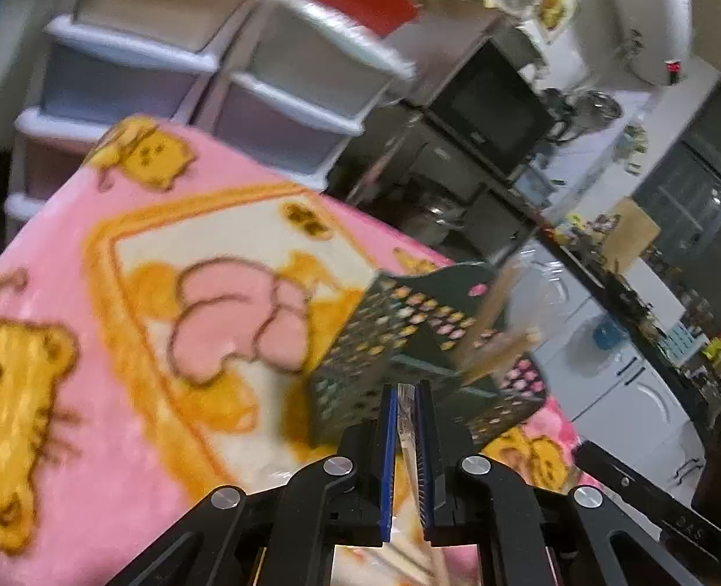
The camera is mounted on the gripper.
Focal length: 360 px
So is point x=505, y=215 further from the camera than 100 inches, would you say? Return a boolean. false
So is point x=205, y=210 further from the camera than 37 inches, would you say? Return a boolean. false
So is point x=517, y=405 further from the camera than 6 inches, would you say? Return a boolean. true
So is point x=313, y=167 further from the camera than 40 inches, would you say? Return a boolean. false
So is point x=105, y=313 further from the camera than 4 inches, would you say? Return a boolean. true
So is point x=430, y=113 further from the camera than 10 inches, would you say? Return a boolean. true
